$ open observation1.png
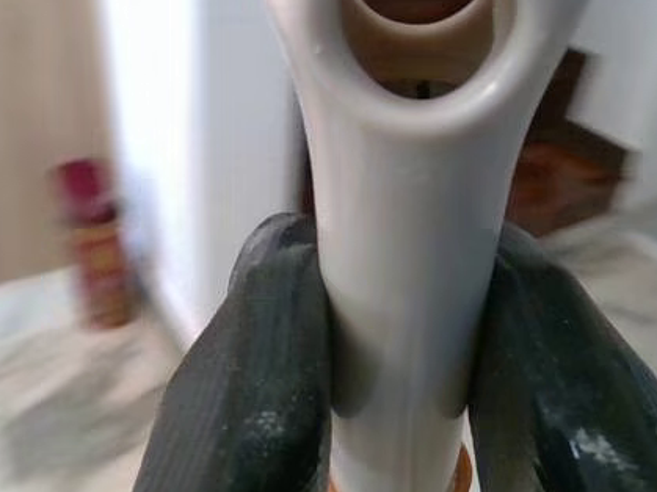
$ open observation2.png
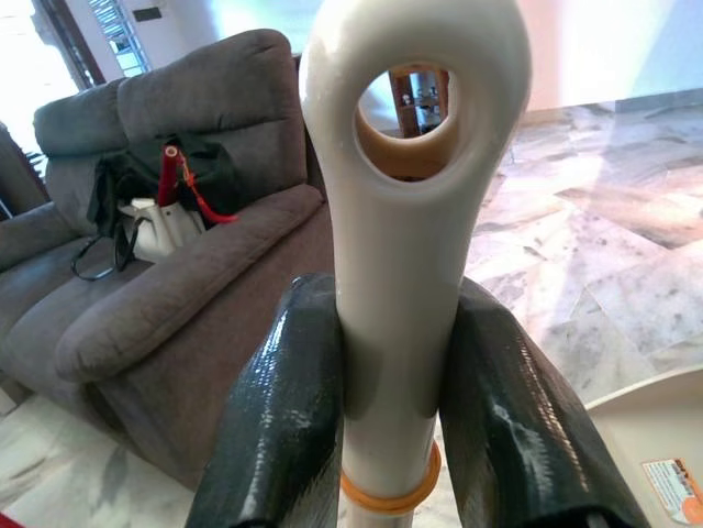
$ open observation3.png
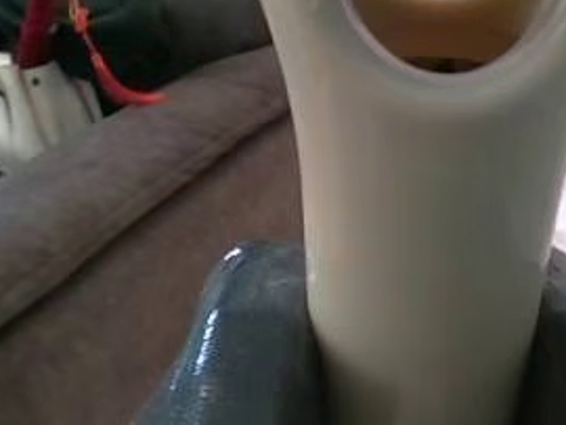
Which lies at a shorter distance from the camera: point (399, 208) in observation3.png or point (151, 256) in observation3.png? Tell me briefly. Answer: The closer one is point (399, 208) in observation3.png.
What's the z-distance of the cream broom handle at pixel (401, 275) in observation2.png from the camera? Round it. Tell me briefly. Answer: Close to 7 centimetres.
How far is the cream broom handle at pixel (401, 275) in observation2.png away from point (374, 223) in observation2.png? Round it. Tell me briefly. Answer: About 1 centimetre apart.
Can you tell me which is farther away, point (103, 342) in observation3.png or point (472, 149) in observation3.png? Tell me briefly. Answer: It would be point (103, 342) in observation3.png.
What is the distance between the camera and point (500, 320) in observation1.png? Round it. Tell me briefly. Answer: Around 7 centimetres.
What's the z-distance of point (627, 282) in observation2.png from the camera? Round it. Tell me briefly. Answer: Looks like 129 centimetres.
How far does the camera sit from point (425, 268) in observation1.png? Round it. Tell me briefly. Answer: 7 centimetres.
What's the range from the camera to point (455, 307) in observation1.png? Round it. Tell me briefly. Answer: Somewhere near 7 centimetres.
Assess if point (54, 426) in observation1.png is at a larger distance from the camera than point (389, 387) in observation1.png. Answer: yep
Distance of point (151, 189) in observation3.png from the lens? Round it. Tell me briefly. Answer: Looks like 97 centimetres.
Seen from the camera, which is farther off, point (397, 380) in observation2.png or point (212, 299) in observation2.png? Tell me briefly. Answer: Point (212, 299) in observation2.png, I'd say.
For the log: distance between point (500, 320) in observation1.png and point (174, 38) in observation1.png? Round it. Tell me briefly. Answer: Around 80 centimetres.
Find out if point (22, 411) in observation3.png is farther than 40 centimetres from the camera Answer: yep
